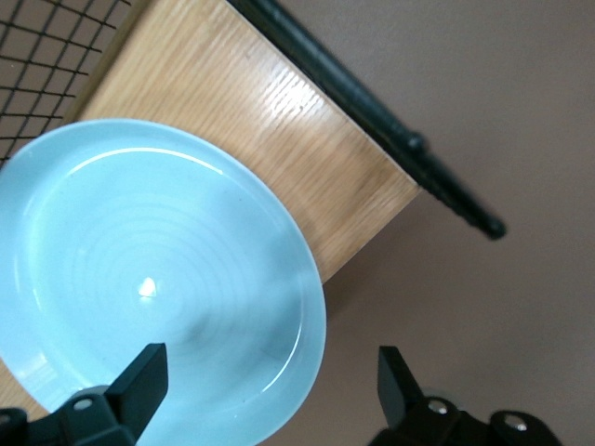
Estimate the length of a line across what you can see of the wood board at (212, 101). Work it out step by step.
Real size ≈ 14.9 cm
Endpoints: (116, 39), (392, 217)
Apparent size = √((392 − 116)² + (217 − 39)²) = 328 px
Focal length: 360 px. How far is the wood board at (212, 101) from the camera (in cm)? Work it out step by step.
Depth = focal length × real size ÷ apparent size = 360 × 14.9 ÷ 328 = 16.4 cm
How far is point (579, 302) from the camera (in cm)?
32.6
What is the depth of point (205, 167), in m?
0.165
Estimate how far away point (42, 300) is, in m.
0.197
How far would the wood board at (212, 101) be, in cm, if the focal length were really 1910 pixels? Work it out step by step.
Depth = focal length × real size ÷ apparent size = 1910 × 14.9 ÷ 328 = 86.8 cm
